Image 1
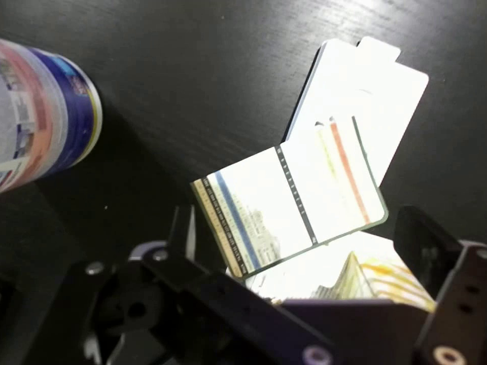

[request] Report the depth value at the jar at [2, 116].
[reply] 0.191 metres
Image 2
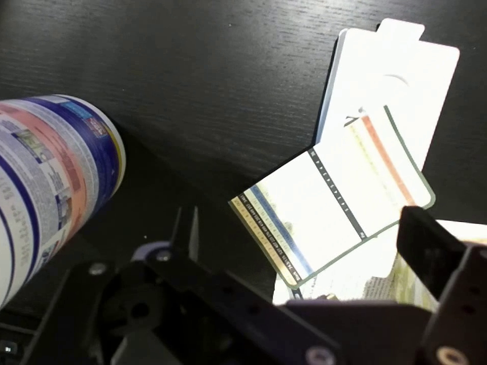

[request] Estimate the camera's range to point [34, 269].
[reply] 0.189 metres
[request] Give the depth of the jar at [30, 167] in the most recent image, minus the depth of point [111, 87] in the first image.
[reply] -0.154 metres
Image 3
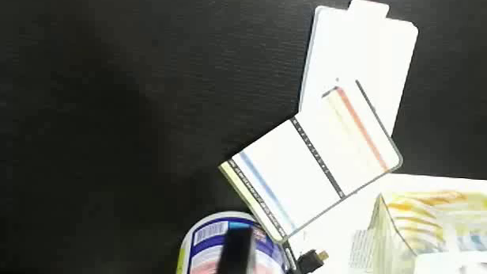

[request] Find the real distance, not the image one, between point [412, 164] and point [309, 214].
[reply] 0.120 metres
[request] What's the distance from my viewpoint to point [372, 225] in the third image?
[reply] 0.597 metres
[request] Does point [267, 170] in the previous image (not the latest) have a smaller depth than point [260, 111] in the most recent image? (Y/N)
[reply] Y
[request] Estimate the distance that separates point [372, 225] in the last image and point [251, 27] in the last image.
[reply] 0.238 metres
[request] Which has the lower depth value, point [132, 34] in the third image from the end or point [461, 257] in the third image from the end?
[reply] Point [461, 257] in the third image from the end
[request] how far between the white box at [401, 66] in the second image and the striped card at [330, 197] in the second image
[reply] 0.121 metres
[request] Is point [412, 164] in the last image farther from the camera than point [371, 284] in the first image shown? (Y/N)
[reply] Y
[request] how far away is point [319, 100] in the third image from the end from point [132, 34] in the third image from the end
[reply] 0.175 metres
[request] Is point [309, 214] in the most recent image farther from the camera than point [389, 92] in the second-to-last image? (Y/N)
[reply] Y
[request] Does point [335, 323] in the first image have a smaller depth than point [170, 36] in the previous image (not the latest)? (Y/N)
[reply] Y
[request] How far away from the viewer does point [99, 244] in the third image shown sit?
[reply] 0.595 metres
